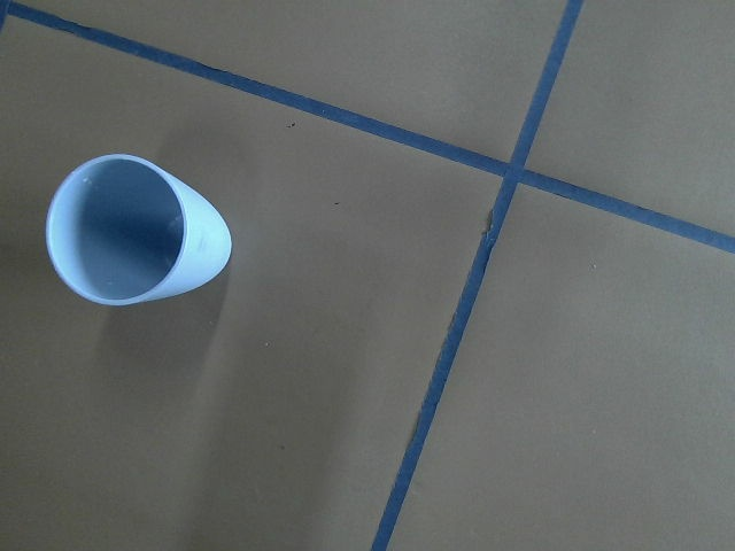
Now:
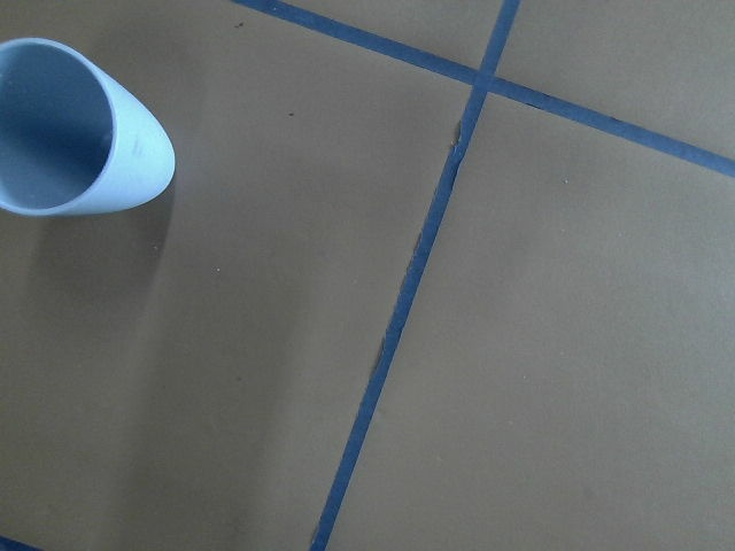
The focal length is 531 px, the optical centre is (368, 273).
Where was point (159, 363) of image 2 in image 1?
[209, 430]
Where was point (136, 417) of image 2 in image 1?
[186, 481]
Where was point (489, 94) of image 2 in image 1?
[519, 185]
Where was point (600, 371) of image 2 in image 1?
[632, 451]
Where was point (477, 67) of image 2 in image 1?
[507, 160]
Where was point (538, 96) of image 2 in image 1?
[565, 187]
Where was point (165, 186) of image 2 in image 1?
[222, 268]
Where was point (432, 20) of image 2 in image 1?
[465, 119]
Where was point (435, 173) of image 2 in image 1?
[469, 258]
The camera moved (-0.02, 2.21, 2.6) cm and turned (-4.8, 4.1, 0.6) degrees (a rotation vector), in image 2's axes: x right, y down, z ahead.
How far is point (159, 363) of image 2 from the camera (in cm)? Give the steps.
Match in image 1: (209, 430)
Lens distortion: small
With the camera's turn undone = (209, 430) rotated by (4.8, -4.1, -0.6) degrees = (172, 388)
Parallax in y = 388 − 363 = 25 px
Pixels from centre = 388 − 273 = 115 px
Depth = (focal length × move down − pixels from centre × move ahead) / parallax = (531 × 2.21 − 115 × 2.6) / 25 = (1173.51 − 299) / 25 = 874.51 / 25 = 35.0 cm
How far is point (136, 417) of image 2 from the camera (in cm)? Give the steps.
Match in image 1: (186, 481)
Lens distortion: small
With the camera's turn undone = (186, 481) rotated by (4.8, -4.1, -0.6) degrees = (150, 438)
Parallax in y = 438 − 417 = 21 px
Pixels from centre = 438 − 273 = 165 px
Depth = (focal length × move down − pixels from centre × move ahead) / parallax = (531 × 2.21 − 165 × 2.6) / 21 = (1173.51 − 429) / 21 = 744.51 / 21 = 35.5 cm
